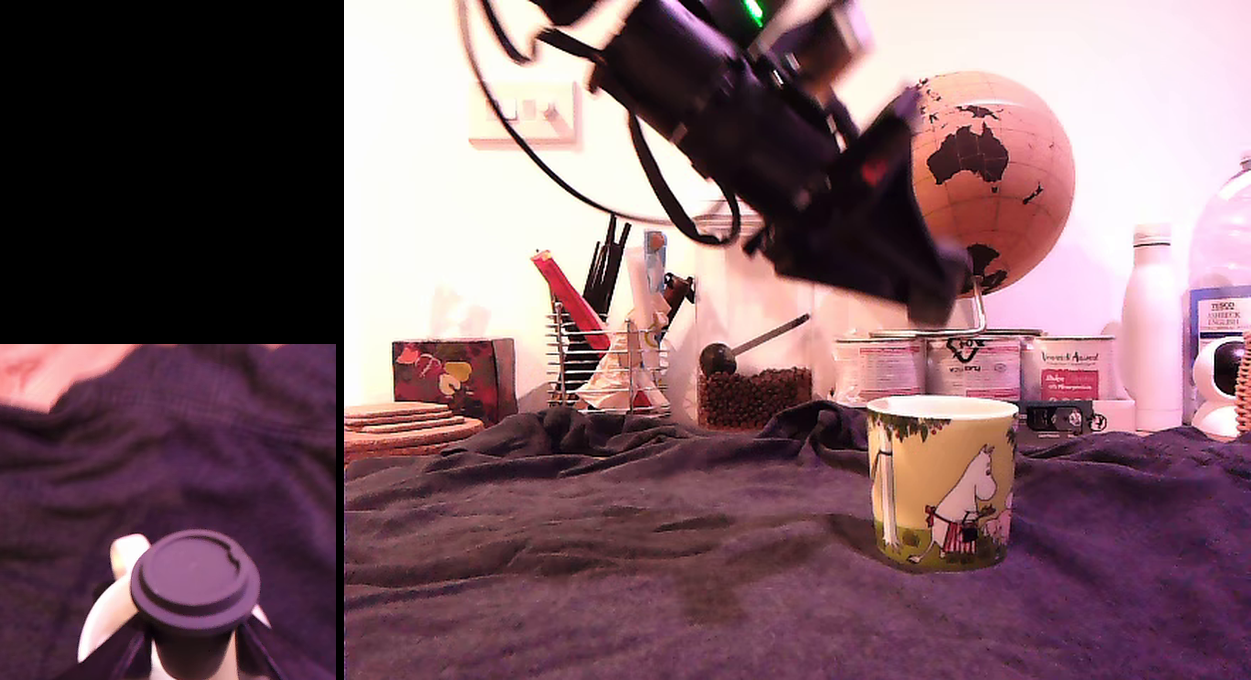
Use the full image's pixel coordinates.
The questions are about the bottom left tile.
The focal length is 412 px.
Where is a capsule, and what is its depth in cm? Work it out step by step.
Pixel: (196, 579)
Edges: (149, 624), (259, 575)
Size in pixels = sqrt((259 - 149)^2 + (624 - 575)^2) = 120 px
Actual size ≈ 3.4 cm
Depth = focal length * actual size / size in pixels = 412 * 3.4 / 120 = 11.7 cm
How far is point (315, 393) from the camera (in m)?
0.29
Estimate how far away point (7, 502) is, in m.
0.25
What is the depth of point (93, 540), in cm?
26.5
